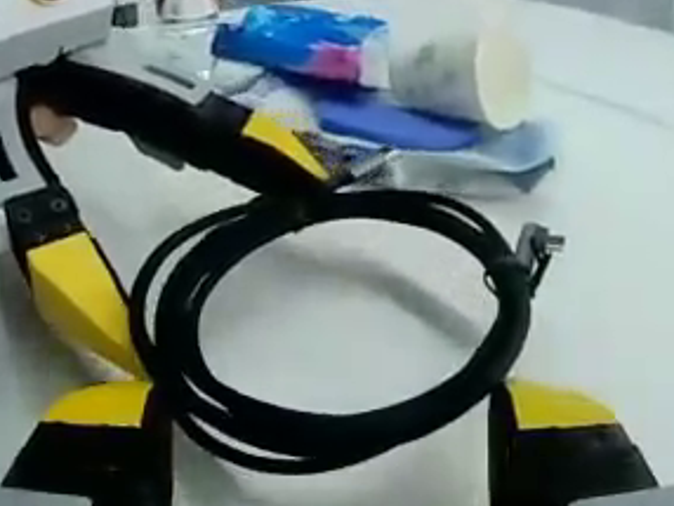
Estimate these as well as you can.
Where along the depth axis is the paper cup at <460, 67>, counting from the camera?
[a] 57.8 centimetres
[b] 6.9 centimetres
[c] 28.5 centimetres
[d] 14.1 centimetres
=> c
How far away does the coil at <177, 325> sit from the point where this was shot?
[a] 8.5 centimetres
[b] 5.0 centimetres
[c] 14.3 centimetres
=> c
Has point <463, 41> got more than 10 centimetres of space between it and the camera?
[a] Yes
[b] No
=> a
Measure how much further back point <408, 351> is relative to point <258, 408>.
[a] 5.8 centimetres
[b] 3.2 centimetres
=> a
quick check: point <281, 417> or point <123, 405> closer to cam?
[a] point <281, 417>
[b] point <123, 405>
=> b
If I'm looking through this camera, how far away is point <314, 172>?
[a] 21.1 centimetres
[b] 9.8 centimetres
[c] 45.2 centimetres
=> a
